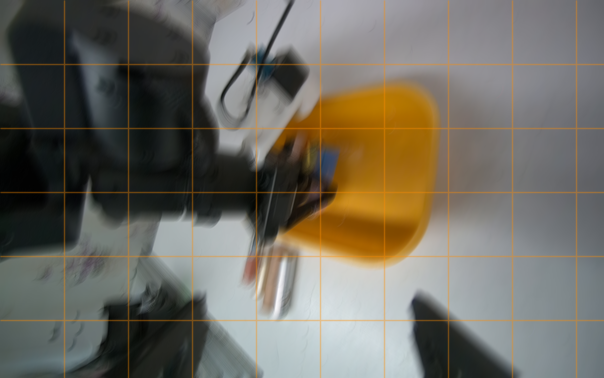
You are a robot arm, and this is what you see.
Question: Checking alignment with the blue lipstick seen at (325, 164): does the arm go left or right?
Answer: I'd say right.

